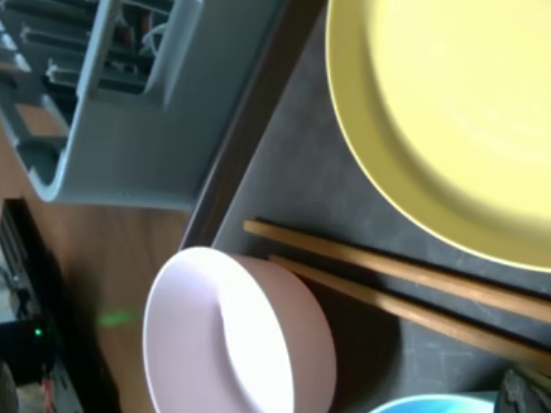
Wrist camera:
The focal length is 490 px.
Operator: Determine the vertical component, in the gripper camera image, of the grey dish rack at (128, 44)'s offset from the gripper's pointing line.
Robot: 46 millimeters up.
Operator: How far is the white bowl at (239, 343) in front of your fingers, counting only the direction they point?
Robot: Around 164 millimeters.
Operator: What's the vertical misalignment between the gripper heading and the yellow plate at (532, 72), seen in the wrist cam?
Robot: 50 millimeters up.
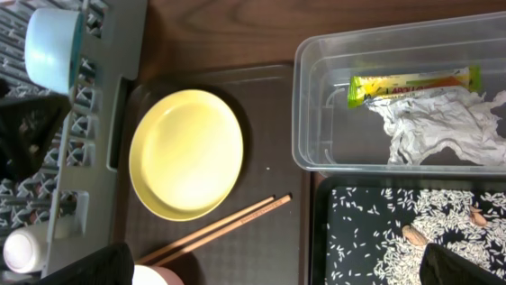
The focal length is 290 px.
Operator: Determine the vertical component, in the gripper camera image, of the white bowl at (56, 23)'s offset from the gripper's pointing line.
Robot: 77 millimeters up.
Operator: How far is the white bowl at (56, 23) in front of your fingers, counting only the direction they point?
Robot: Around 322 millimeters.
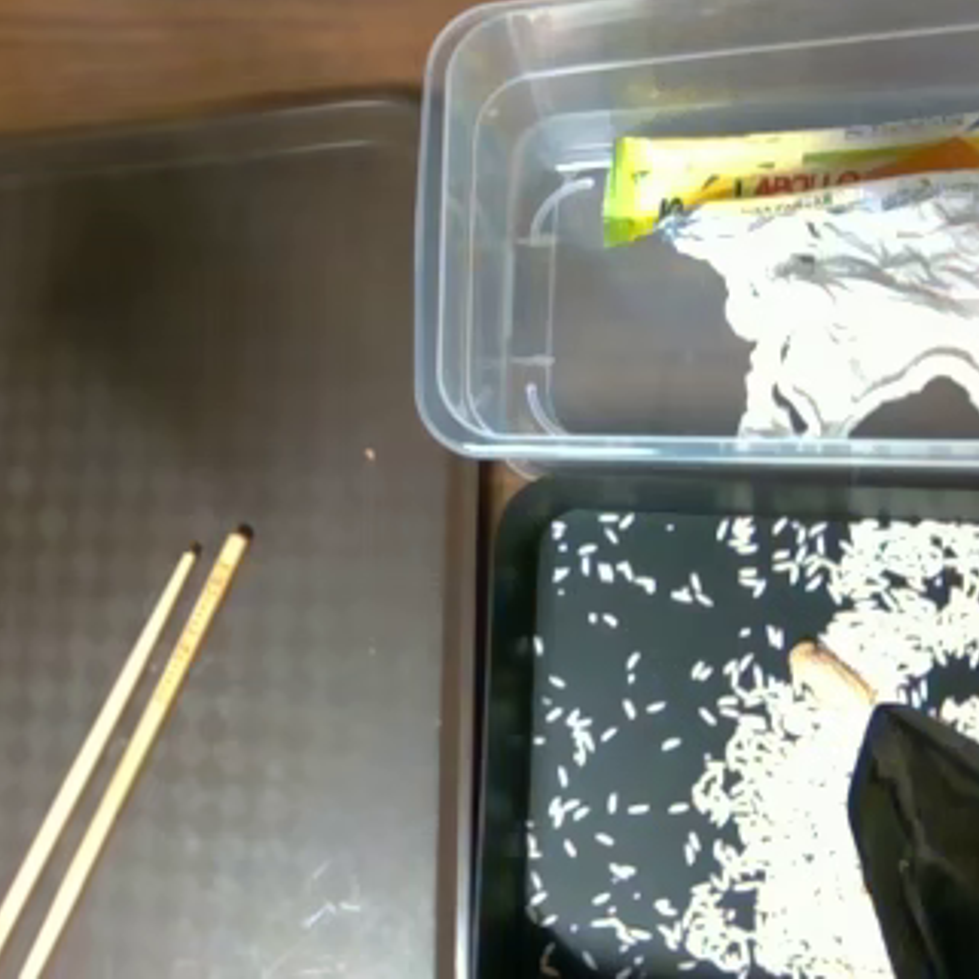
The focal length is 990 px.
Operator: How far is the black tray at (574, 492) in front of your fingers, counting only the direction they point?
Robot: Around 239 millimeters.
